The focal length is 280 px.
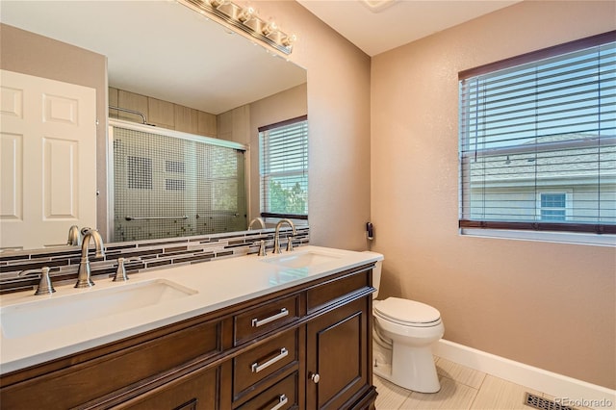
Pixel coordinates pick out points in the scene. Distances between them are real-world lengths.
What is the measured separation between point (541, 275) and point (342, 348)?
4.52 feet

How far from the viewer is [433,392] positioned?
1.74 meters

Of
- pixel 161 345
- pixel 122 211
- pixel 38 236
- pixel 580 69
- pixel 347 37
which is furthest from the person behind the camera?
pixel 347 37

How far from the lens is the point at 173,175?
1319 millimetres

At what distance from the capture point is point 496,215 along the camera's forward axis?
1.95 metres

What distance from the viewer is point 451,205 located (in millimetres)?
2084

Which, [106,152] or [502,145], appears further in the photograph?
[502,145]

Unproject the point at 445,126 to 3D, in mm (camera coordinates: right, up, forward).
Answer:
(1010, 577, 2098)

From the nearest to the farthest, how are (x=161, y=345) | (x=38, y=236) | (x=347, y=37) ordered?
(x=161, y=345) → (x=38, y=236) → (x=347, y=37)

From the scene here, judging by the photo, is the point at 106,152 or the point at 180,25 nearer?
the point at 106,152

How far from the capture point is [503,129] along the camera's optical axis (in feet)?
6.32

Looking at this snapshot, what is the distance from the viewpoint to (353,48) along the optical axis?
7.64 feet

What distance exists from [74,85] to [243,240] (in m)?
0.98

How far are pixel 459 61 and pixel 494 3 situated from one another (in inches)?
14.1

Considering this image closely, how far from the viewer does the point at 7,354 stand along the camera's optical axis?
1.79ft

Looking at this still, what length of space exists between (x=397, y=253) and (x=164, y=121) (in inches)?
75.9

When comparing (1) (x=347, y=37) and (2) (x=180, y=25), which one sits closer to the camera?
(2) (x=180, y=25)

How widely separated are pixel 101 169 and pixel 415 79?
7.14 ft

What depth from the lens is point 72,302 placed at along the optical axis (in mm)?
903

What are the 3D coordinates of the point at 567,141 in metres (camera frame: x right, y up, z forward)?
(1.56, 0.38, 1.71)

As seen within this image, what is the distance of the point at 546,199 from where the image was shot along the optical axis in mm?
1777

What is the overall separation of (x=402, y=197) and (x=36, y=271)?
7.18ft

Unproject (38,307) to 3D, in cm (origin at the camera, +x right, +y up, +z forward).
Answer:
(-80, -30, 85)
